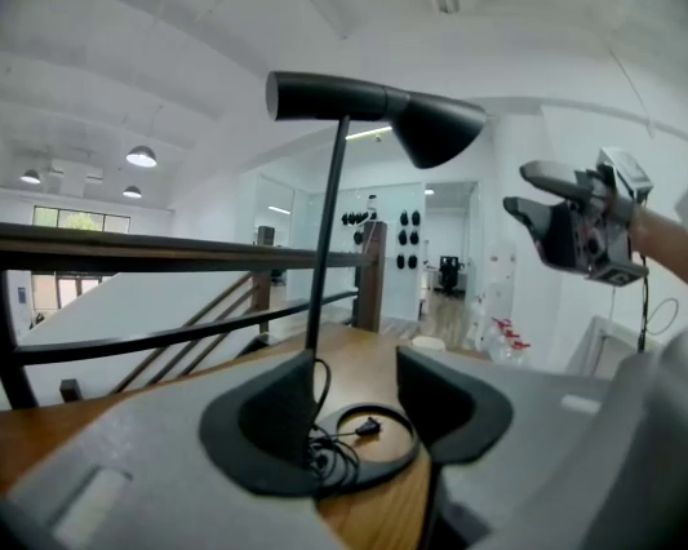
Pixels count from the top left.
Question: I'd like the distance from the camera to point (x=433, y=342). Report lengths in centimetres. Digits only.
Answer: 42.1

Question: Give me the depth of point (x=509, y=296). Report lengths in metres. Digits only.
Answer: 1.784

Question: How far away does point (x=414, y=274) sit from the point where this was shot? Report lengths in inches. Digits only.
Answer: 130.9

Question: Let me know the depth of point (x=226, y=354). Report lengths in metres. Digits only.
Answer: 1.889

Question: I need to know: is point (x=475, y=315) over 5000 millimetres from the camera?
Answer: Nope.

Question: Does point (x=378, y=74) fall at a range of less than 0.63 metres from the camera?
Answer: Nope.

